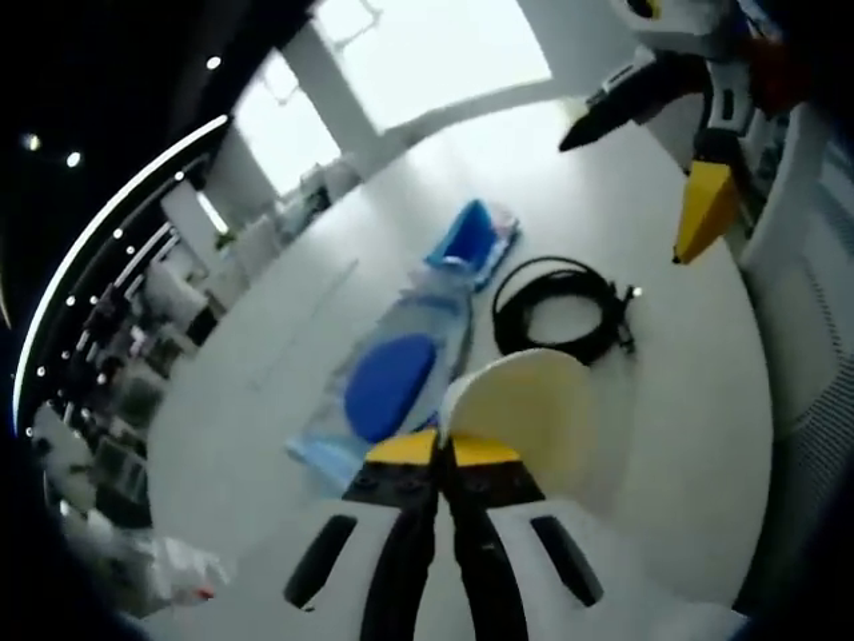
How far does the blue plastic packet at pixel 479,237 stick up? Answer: Its top is 3.7 centimetres up.
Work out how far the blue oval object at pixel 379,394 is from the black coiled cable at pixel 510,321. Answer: Around 12.6 centimetres.
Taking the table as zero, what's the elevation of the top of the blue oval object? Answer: It reaches 1.5 centimetres.
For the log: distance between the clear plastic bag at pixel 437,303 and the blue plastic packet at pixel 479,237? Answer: About 11.5 centimetres, straight-line.
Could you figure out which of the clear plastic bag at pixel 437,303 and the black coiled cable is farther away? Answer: That would be the clear plastic bag.
